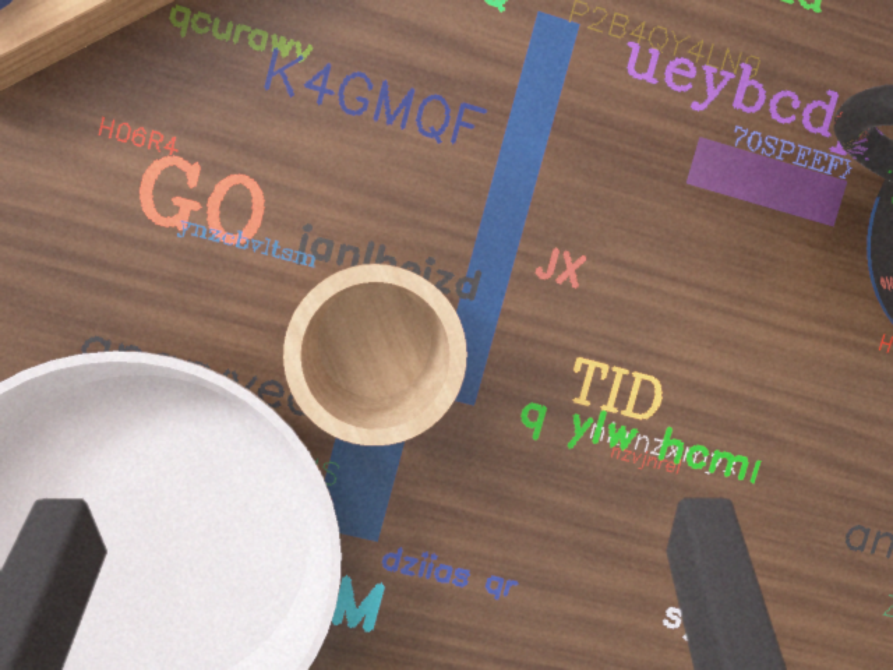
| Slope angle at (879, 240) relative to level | 84° |
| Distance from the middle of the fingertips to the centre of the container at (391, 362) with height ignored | 0.9 centimeters |
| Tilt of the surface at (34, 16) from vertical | 90° |
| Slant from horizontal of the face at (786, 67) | 0° |
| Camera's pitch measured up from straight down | 8° |
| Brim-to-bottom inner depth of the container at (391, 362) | 3.3 centimeters |
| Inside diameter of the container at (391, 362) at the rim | 3.9 centimeters |
